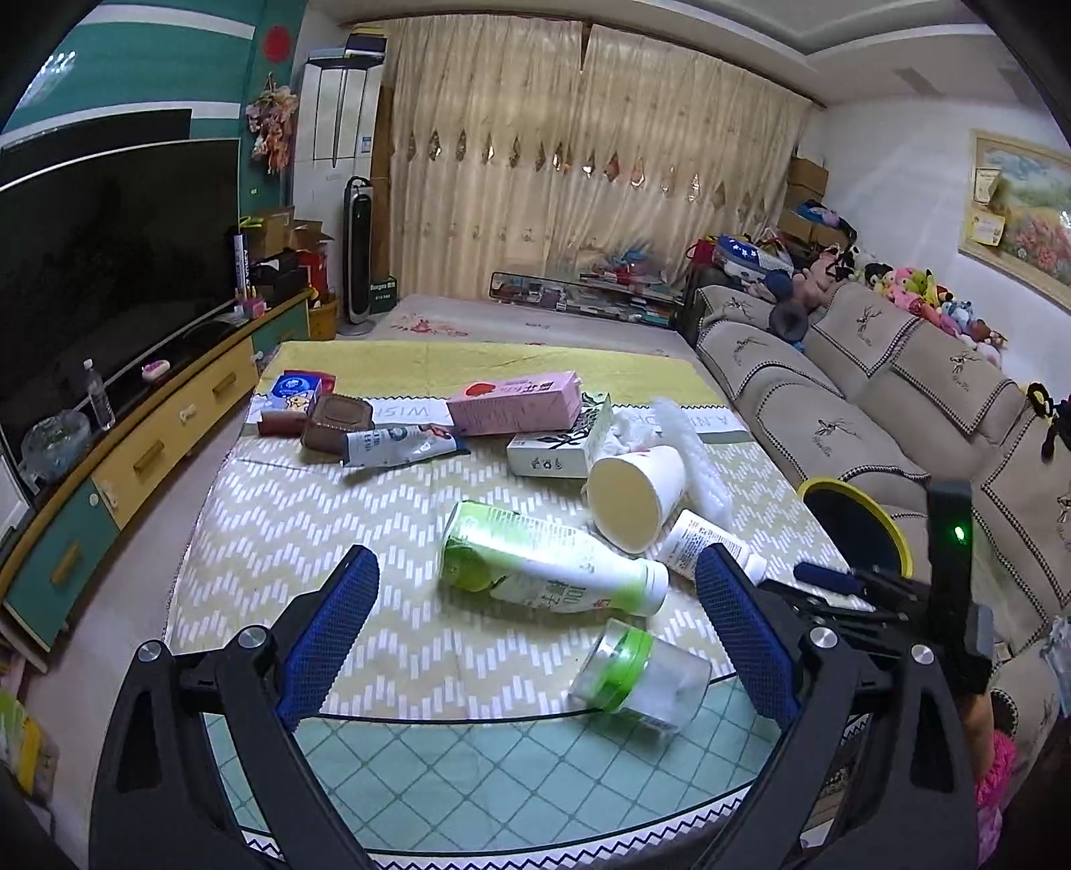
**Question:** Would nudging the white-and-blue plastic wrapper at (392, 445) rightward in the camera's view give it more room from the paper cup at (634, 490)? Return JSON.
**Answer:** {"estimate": "no"}

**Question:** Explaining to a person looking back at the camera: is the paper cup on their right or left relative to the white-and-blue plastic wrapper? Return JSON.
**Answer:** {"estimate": "left"}

